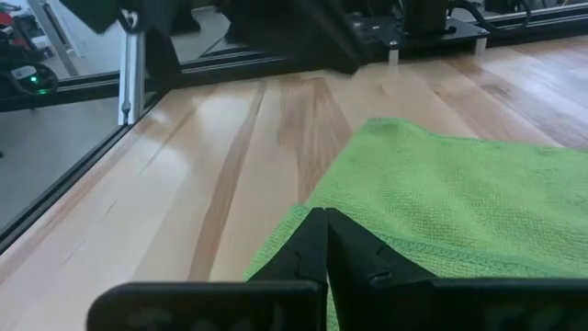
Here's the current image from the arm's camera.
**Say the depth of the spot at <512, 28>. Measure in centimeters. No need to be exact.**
37

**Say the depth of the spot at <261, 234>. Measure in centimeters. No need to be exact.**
17

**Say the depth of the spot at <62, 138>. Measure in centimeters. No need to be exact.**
32

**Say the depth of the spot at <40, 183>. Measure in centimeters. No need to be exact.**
25

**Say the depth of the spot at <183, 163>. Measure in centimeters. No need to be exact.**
24

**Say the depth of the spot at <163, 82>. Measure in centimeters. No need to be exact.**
41

